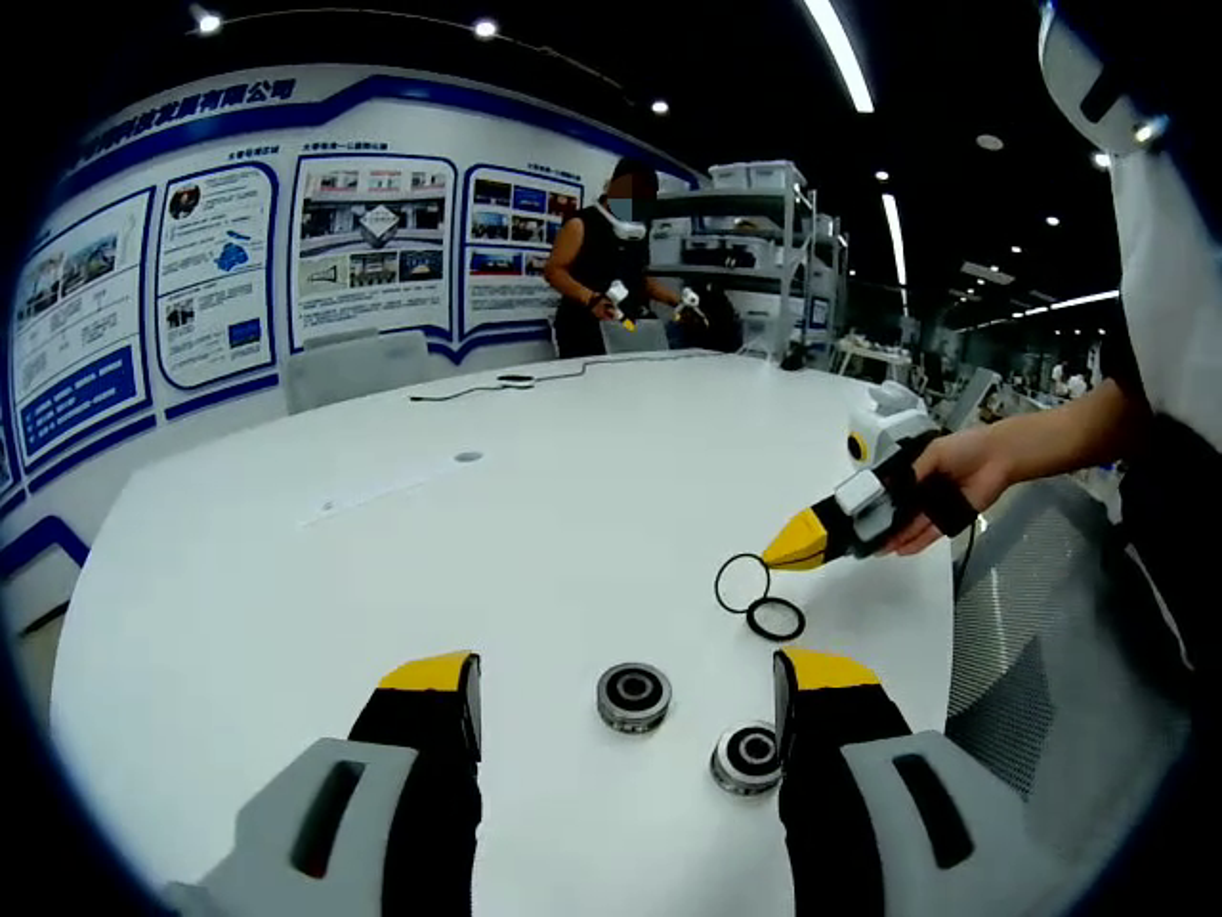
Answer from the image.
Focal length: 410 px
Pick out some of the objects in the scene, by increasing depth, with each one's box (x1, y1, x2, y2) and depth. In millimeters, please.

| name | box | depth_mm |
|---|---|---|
| grey chair | [286, 329, 432, 415] | 833 |
| grey chair | [600, 319, 670, 355] | 1742 |
| white plastic storage bin | [747, 160, 806, 191] | 1936 |
| white plastic storage bin | [708, 164, 750, 189] | 2133 |
| grey metal shelf | [653, 189, 811, 225] | 2194 |
| white plastic storage bin | [724, 237, 775, 271] | 2201 |
| white plastic storage bin | [680, 237, 722, 266] | 2397 |
| grey metal shelf | [647, 264, 804, 296] | 2408 |
| white plastic storage bin | [649, 235, 682, 266] | 2561 |
| white plastic storage bin | [810, 258, 836, 300] | 2859 |

